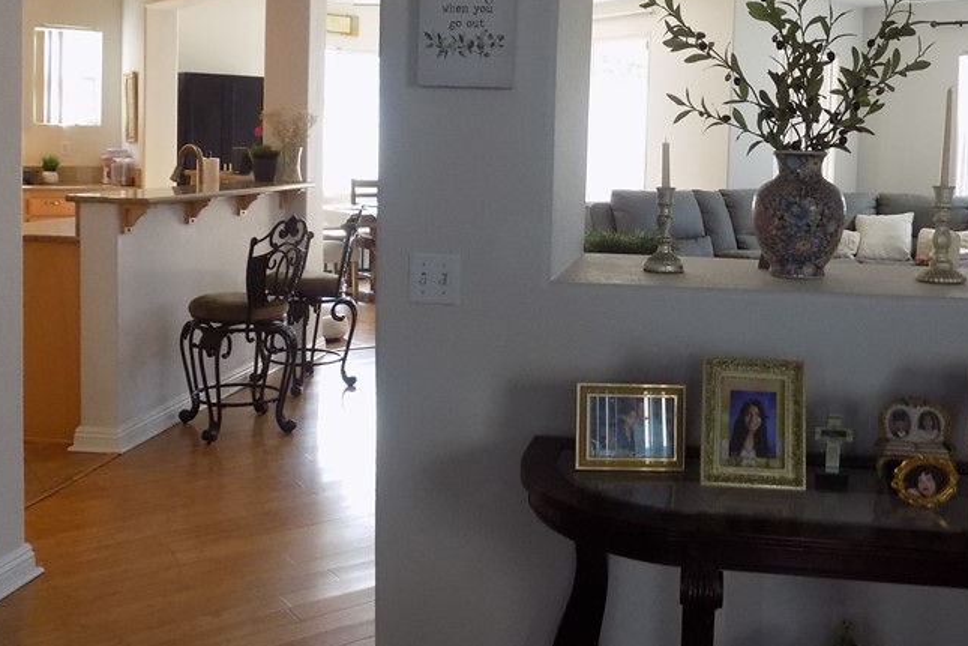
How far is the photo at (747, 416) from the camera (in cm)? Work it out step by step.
Edge pixels: (754, 359), (754, 488)
Actual size: about 24.7 cm
Size in pixels = 488 - 359 = 129 px
Focal length: about 1020 px
Depth = focal length * actual size / size in pixels = 1020 * 24.7 / 129 = 195.3 cm
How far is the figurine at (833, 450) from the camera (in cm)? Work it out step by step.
Edge pixels: (832, 413), (837, 488)
Actual size: about 14.2 cm
Size in pixels = sqrt((837 - 832)^2 + (488 - 413)^2) = 75 px
Depth = focal length * actual size / size in pixels = 1020 * 14.2 / 75 = 193.1 cm
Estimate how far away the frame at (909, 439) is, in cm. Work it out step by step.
Edge pixels: (888, 401), (888, 475)
Actual size: about 14.4 cm
Size in pixels = 475 - 401 = 74 px
Depth = focal length * actual size / size in pixels = 1020 * 14.4 / 74 = 198.5 cm
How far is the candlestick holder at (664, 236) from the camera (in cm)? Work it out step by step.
Edge pixels: (663, 186), (663, 275)
Actual size: about 21.3 cm
Size in pixels = 275 - 186 = 89 px
Depth = focal length * actual size / size in pixels = 1020 * 21.3 / 89 = 244.1 cm
